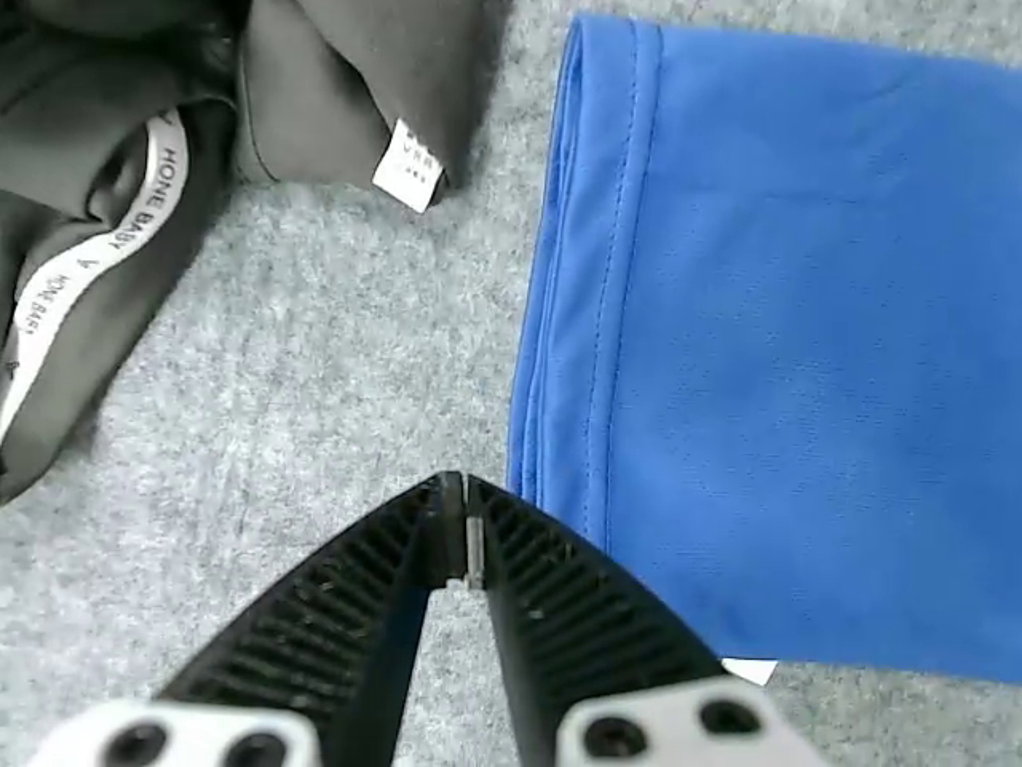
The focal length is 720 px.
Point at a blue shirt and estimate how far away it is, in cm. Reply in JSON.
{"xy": [799, 320], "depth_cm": 18.2}
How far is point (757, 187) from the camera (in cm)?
17.6
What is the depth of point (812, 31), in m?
0.175
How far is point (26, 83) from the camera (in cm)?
14.1
